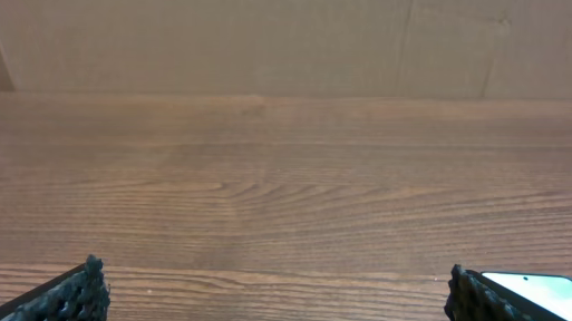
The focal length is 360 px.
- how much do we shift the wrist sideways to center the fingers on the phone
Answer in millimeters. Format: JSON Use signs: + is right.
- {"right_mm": 209}
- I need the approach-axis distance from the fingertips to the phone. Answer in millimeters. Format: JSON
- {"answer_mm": 130}
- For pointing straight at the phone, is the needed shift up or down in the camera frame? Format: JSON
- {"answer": "down"}
